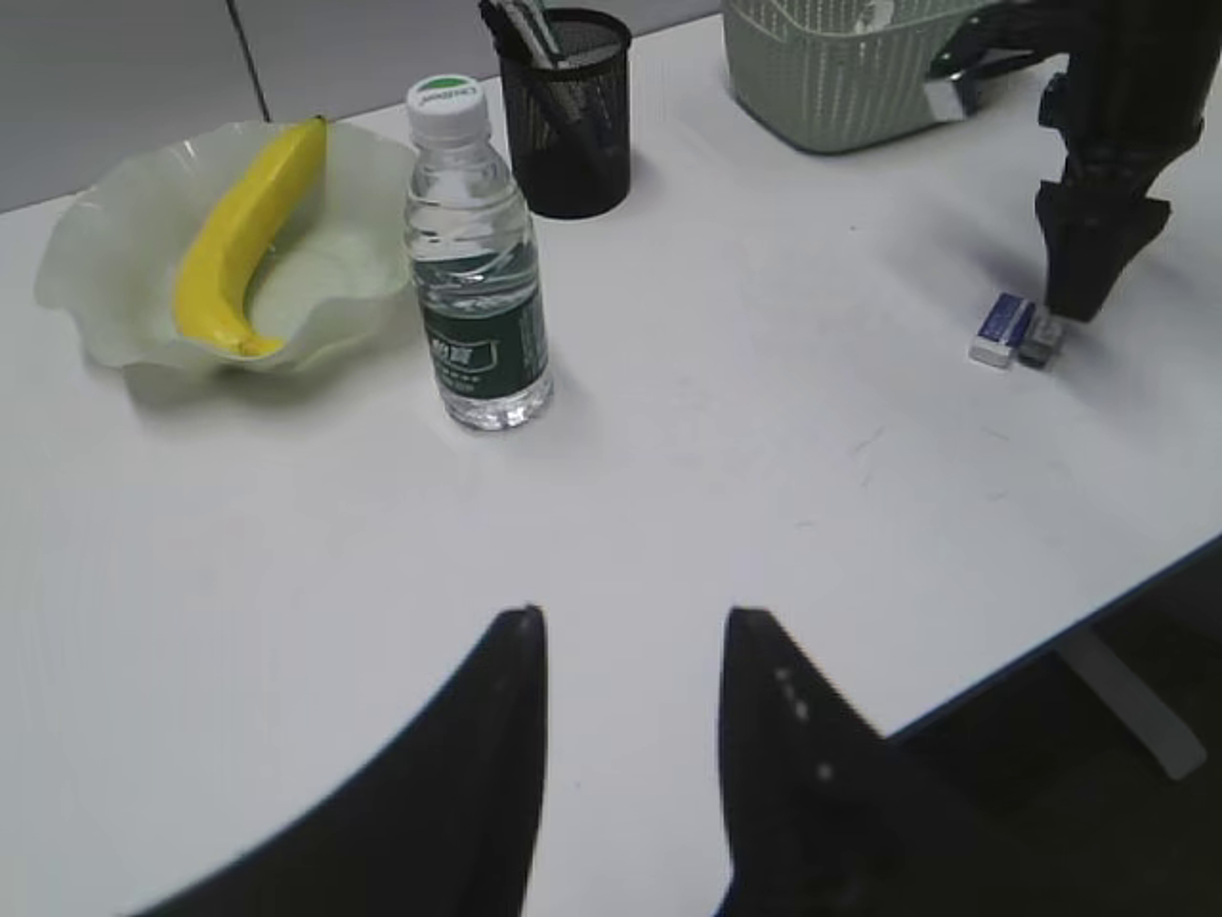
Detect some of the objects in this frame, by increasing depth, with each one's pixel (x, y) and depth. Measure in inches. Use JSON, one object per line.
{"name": "clear plastic water bottle", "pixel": [468, 232], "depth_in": 15.8}
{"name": "yellow banana", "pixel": [216, 272], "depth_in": 20.5}
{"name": "black mesh pen holder", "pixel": [568, 125], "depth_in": 22.0}
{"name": "pale green bowl", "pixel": [337, 270], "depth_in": 22.6}
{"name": "gray plastic basket", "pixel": [823, 75], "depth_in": 23.3}

